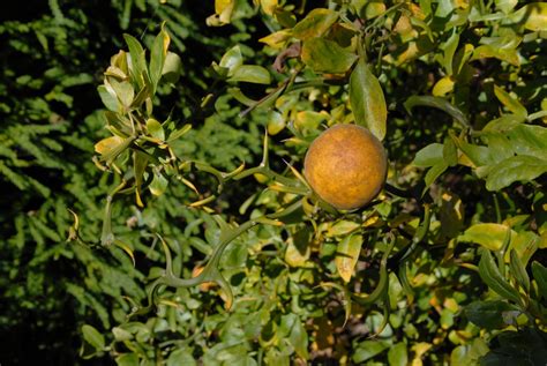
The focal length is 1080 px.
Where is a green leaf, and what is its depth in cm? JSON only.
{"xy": [368, 101], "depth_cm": 52.6}
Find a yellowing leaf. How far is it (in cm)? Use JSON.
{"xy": [347, 255], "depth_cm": 60.9}
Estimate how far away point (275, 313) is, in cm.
74.5
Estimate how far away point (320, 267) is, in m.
0.780
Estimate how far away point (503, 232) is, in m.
0.597
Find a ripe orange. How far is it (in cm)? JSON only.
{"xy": [346, 166], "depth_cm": 50.2}
